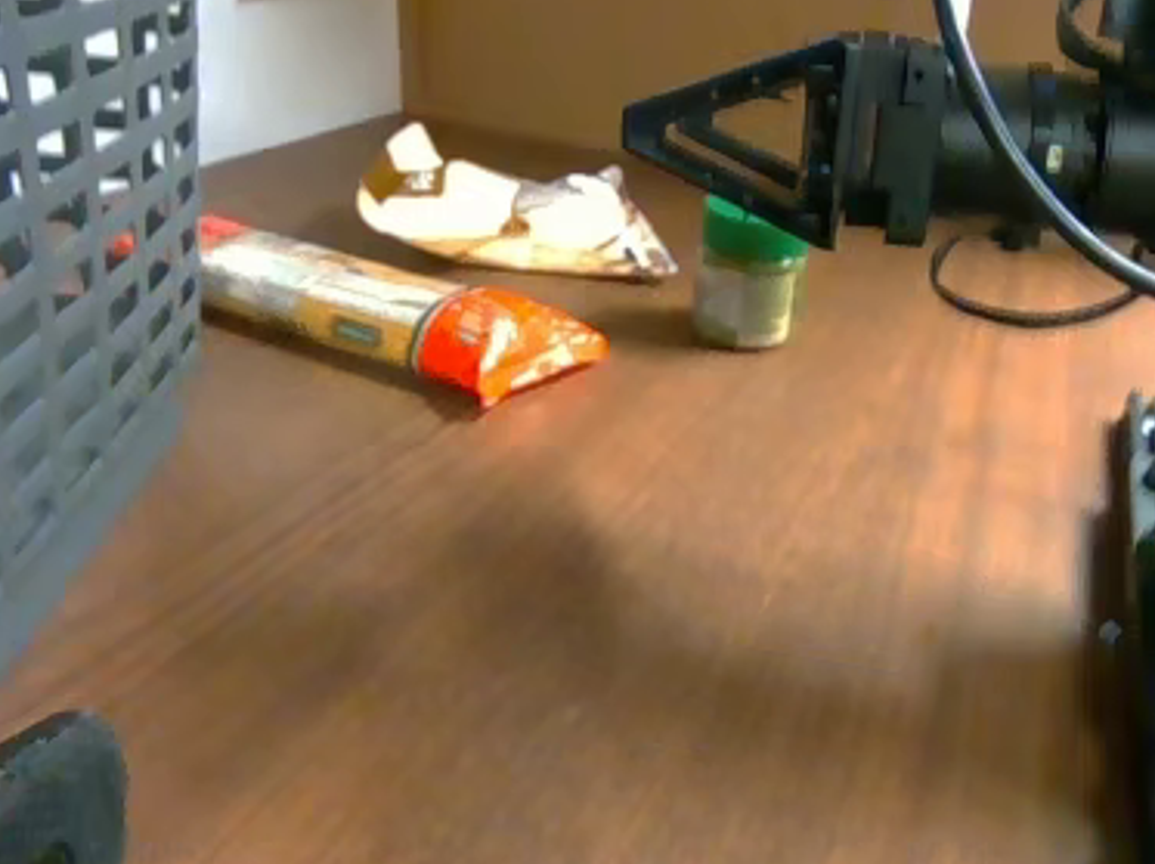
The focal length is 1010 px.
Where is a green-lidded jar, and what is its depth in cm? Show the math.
Location: (747, 274)
Endpoints: (696, 270), (801, 283)
Apparent size = √((801 - 696)² + (283 - 270)²) = 106 px
Real size ≈ 6.5 cm
Depth = focal length · real size / apparent size = 1010 · 6.5 / 106 = 61.9 cm
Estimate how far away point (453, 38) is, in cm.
104.6
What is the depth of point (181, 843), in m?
0.288
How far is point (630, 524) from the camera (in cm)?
45.4
